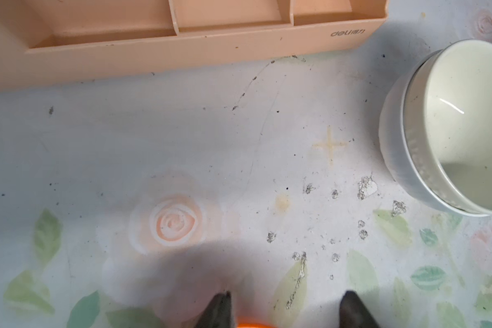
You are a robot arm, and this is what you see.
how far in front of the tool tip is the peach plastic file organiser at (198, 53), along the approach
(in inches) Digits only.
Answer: 5.5
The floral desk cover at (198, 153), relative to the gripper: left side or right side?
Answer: left
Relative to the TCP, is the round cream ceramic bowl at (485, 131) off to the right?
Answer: Yes
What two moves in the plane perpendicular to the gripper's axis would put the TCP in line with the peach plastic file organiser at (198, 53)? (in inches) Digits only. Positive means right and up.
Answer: -2.5, 1.8
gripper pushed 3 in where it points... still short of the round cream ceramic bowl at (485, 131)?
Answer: Yes
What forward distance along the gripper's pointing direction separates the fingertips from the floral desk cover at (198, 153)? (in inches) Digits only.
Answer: 4.7
